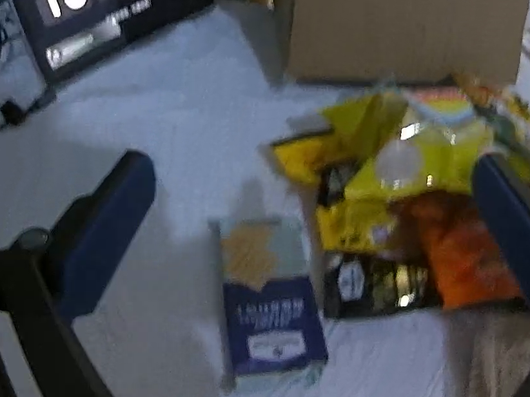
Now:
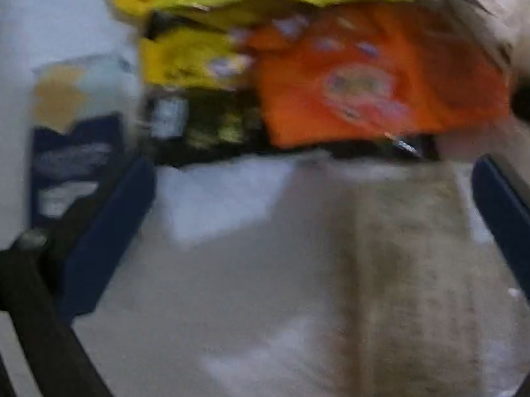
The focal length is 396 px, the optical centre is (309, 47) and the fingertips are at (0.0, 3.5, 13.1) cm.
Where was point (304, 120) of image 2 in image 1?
[460, 289]
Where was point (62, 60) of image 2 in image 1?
[243, 218]
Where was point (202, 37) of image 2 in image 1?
[368, 209]
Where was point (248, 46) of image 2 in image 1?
[402, 214]
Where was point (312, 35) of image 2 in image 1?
[462, 216]
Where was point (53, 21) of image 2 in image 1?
[212, 166]
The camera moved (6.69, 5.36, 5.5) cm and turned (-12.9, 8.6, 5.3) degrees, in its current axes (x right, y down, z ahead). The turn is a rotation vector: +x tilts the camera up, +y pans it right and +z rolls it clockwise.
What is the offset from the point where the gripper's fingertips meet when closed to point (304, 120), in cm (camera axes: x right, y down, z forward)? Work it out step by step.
In image 1: (460, 289)
Lens distortion: too large to triangulate
Depth: about 15.8 cm
Right of the camera = (x - centre x) * depth / focal length = (304 - 309) * 15.8 / 396 = -0.2 cm
Down from the camera = (y - centre y) * depth / focal length = (120 - 47) * 15.8 / 396 = 2.9 cm
Offset = (right, down, depth) - fingertips = (-0.2, 2.9, 15.8) - (0.0, 3.5, 13.1) = (-0.2, -0.6, 2.7) cm
Between the fingers? no
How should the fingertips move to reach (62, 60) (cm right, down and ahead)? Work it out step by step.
In image 1: (243, 218)
Lens distortion: too large to triangulate
Depth: about 20.9 cm
Right of the camera: about -15.2 cm
Down from the camera: about 0.8 cm
Offset = (right, down, depth) - fingertips = (-15.2, 0.8, 20.9) - (0.0, 3.5, 13.1) = (-15.2, -2.7, 7.8) cm
Between the fingers? no
